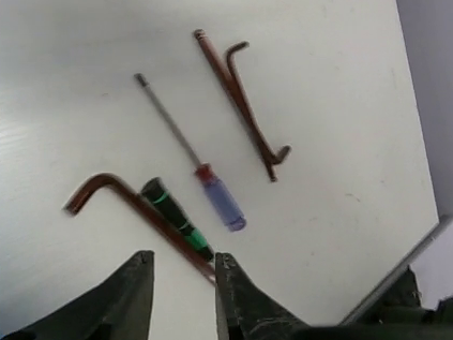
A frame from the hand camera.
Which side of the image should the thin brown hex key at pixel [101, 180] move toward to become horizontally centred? right
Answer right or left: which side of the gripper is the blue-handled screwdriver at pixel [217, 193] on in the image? right
